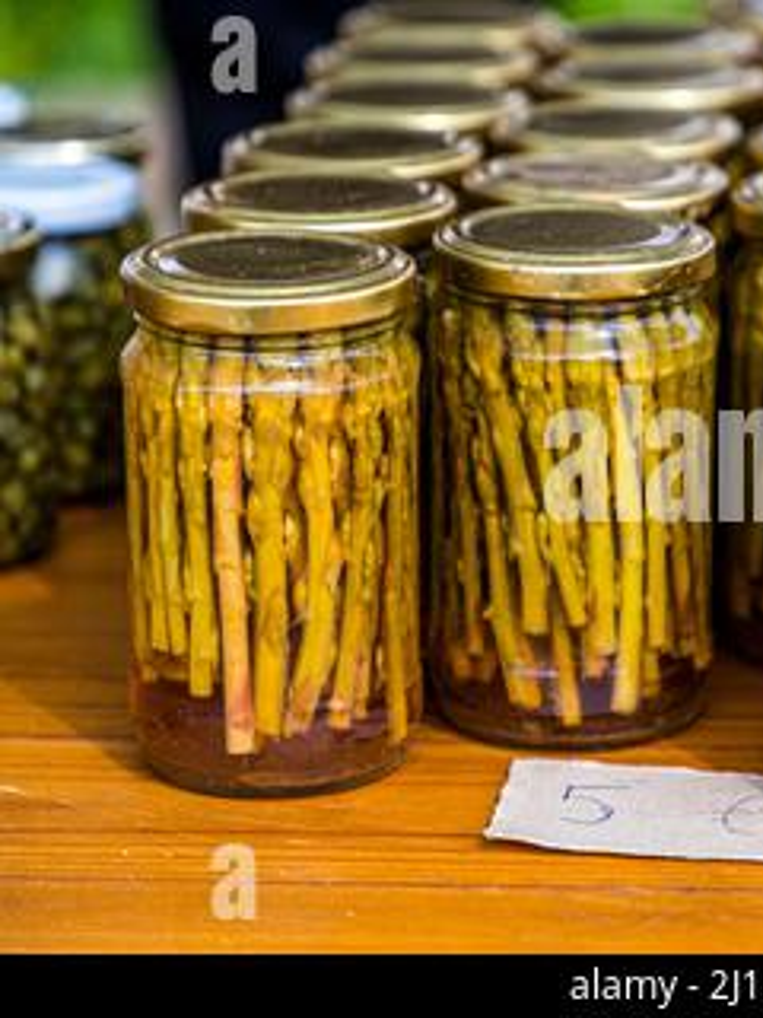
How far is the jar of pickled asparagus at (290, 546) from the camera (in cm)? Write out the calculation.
Opposite edges: (272, 231), (269, 794)
Real size ≈ 13.1 cm
Size in pixels = √((272 − 269)² + (794 − 231)²) = 563 px
Focal length ≈ 3880 px
Distance = focal length × real size ÷ size in pixels = 3880 × 13.1 ÷ 563 = 90.3 cm
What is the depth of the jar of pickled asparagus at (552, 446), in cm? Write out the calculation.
Opposite edges: (569, 206), (569, 750)
Real size ≈ 13.1 cm
Size in pixels = 750 − 206 = 544 px
Distance = focal length × real size ÷ size in pixels = 3880 × 13.1 ÷ 544 = 93.4 cm
